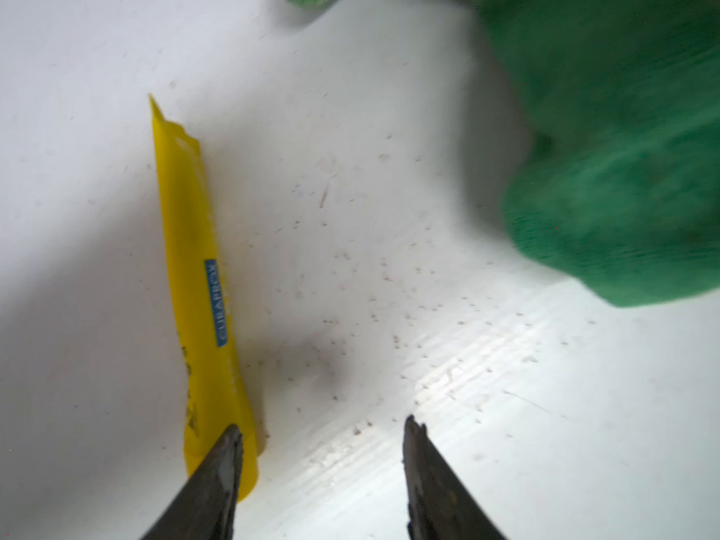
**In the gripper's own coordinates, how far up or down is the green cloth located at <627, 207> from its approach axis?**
up 6.5 cm

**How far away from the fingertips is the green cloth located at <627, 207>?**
about 10.5 cm

